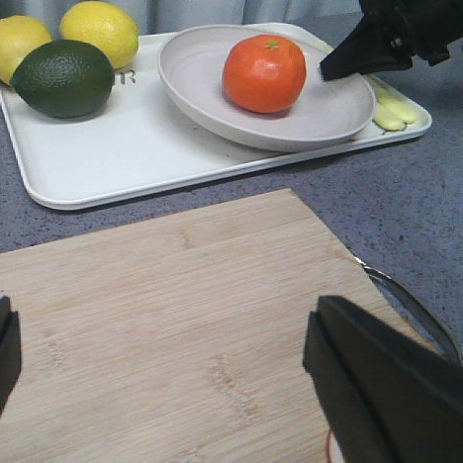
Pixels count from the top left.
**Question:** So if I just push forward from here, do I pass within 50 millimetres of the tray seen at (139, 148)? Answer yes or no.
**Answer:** Yes

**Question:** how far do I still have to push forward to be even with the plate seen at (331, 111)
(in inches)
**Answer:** Around 14.6 inches forward.

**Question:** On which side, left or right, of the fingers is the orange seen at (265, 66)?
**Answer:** It's right for the orange seen at (265, 66).

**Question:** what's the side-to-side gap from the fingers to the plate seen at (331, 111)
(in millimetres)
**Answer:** Looks like 164 millimetres right.

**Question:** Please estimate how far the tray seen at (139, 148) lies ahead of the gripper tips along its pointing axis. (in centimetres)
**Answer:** Something like 30.8 centimetres.

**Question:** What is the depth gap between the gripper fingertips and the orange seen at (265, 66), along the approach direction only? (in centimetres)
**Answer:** That'd be 33.3 centimetres.

